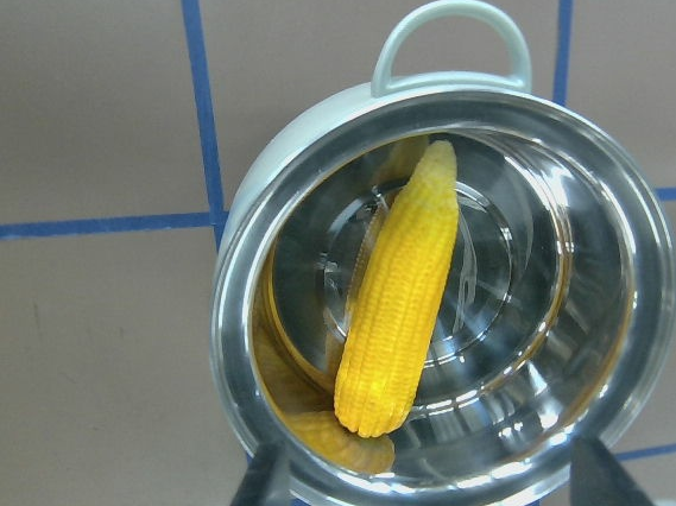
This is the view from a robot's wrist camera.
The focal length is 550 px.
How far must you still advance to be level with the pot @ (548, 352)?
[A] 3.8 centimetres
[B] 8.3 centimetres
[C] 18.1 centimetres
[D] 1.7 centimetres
[C]

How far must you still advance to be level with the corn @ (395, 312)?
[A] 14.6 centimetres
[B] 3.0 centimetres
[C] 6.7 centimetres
[A]

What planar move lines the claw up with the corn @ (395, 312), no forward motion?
left: 0.6 centimetres, up: 1.4 centimetres

